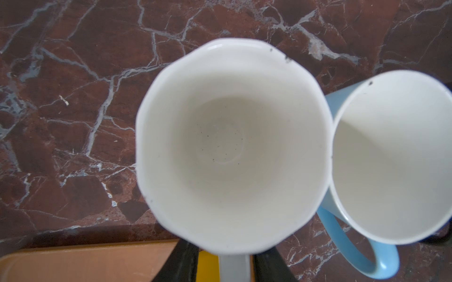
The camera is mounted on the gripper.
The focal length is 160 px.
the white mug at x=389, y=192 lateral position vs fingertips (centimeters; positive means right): 10.7
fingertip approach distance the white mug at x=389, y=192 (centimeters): 1.4
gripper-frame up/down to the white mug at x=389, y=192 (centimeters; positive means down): -1.4
